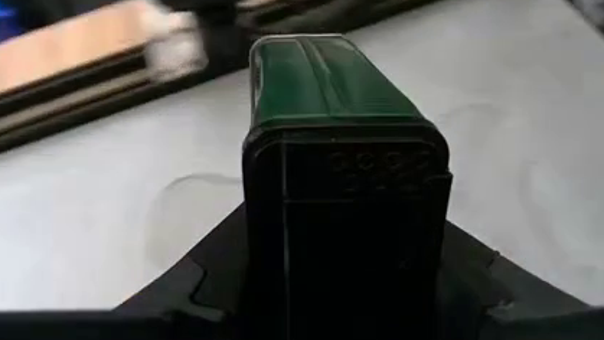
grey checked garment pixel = no grey checked garment in view
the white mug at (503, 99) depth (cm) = no white mug in view
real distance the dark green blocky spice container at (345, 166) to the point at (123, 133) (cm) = 45.8
